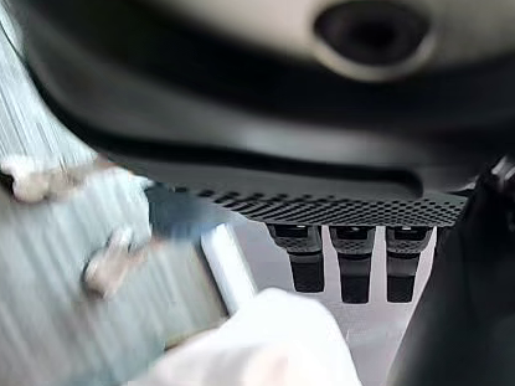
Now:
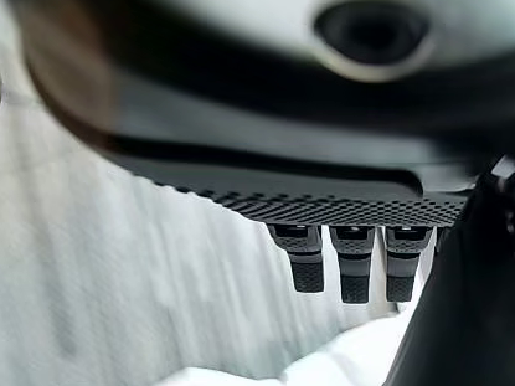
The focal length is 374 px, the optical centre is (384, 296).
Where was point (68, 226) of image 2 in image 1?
out of view
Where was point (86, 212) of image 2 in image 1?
out of view
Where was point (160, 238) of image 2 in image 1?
out of view
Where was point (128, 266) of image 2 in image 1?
out of view
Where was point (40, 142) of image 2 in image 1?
out of view
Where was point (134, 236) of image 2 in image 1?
out of view
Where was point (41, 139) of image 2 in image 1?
out of view
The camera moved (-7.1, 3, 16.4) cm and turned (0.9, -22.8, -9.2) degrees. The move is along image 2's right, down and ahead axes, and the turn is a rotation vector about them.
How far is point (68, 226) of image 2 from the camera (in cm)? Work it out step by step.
Same point in image 1: out of view, so can't triangulate
Estimated depth ≈ 55.1 cm
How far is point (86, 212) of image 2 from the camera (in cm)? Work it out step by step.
Same point in image 1: out of view, so can't triangulate
Estimated depth ≈ 57.4 cm
